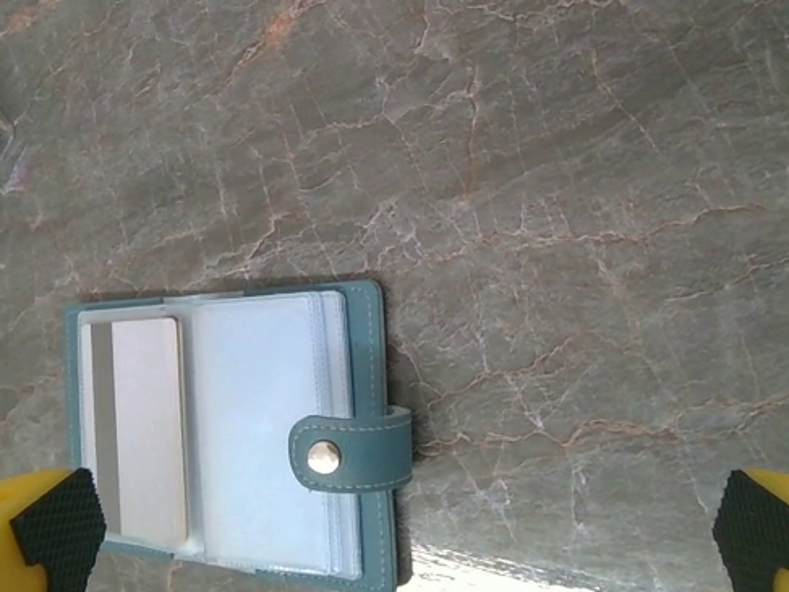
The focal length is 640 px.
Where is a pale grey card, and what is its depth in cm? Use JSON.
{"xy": [148, 428], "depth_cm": 25.0}
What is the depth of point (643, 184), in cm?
17.7
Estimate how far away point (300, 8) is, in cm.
23.4
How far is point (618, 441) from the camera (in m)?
0.178
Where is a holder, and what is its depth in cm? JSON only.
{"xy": [237, 437], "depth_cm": 22.8}
